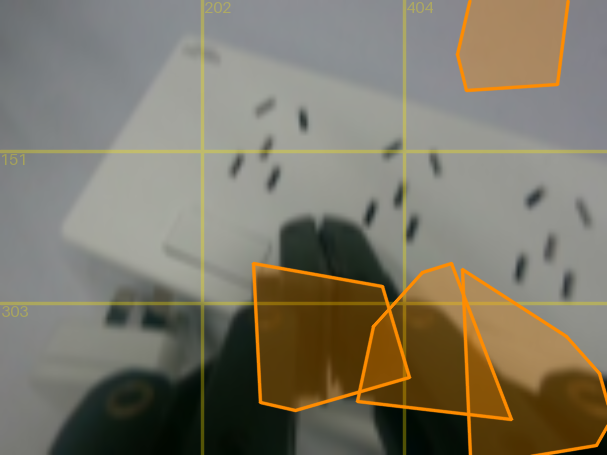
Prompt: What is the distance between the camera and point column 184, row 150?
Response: 5.2 in.

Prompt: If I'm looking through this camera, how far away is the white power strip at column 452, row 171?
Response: 5.0 in.

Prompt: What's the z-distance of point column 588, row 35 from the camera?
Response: 7.0 in.

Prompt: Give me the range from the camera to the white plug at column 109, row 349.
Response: 3.9 in.

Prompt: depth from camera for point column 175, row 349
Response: 4.2 in.

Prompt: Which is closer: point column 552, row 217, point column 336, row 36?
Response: Point column 552, row 217.

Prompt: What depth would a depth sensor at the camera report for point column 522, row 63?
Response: 6.8 in.

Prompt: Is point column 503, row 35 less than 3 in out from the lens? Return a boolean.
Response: False

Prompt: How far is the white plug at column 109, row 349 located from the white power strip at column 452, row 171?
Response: 4.3 in.

